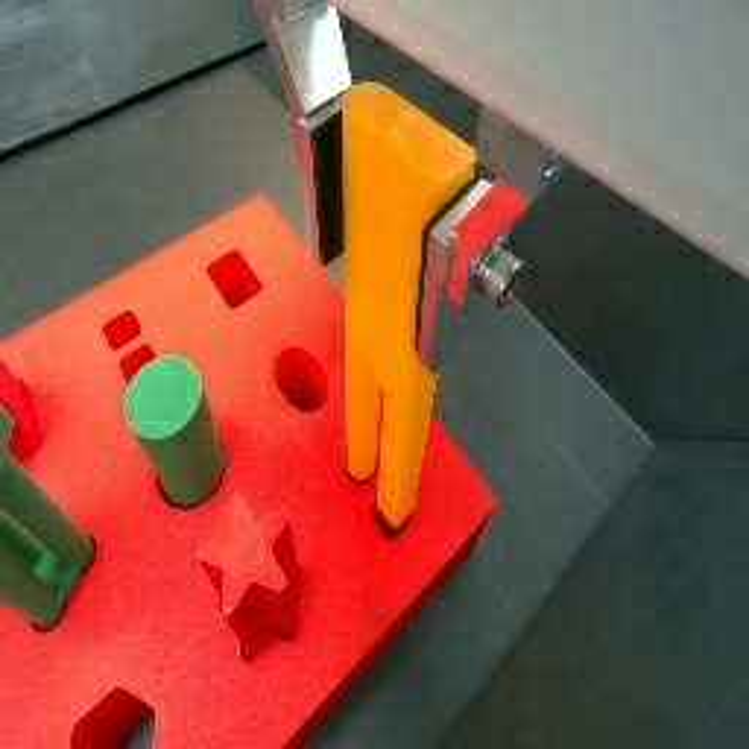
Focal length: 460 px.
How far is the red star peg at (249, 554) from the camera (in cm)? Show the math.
True size: about 5.3 cm
Opposite edges: (229, 508), (286, 636)
Apparent size = sqrt((286 - 229)^2 + (636 - 508)^2) = 140 px
Distance = focal length * true size / apparent size = 460 * 5.3 / 140 = 17.4 cm
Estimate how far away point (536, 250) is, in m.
0.34
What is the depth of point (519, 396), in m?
0.32
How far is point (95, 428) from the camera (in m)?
0.24
